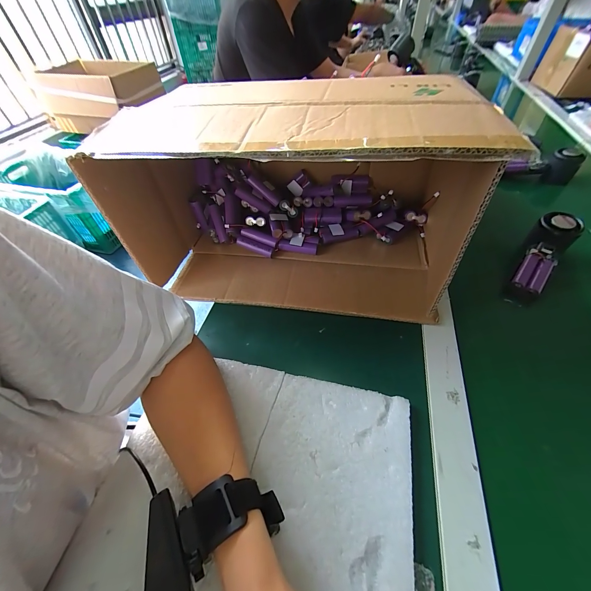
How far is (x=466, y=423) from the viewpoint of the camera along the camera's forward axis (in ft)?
0.931

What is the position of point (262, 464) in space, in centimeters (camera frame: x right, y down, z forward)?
(-3.2, 16.3, 25.9)

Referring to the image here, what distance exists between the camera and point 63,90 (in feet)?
5.277

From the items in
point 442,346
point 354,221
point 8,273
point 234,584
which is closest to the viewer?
point 8,273

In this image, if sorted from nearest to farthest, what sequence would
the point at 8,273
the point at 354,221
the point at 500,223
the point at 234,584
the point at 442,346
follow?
the point at 8,273, the point at 234,584, the point at 442,346, the point at 354,221, the point at 500,223

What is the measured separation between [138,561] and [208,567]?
0.196 ft

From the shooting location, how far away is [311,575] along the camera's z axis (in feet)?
0.689

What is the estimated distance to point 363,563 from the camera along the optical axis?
215mm

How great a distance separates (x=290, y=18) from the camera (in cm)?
81.2

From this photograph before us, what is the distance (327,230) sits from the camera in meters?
0.467

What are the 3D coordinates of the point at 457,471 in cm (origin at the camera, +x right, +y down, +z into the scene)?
(15.5, 16.8, 25.7)

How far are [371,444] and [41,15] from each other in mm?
2715

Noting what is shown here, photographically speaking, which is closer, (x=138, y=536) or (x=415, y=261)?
(x=138, y=536)

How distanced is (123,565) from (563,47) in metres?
1.674

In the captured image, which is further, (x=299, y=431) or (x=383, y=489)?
(x=299, y=431)

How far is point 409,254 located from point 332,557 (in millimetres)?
396

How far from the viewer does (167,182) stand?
15.05 inches

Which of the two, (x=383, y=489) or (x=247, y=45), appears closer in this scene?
(x=383, y=489)

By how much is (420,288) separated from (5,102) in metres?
2.532

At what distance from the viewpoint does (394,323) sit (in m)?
0.370

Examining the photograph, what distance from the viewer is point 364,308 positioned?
0.373 meters

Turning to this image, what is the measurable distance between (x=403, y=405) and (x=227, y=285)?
0.290 metres

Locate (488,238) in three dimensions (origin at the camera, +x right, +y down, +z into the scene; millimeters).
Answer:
(511, -150, 711)
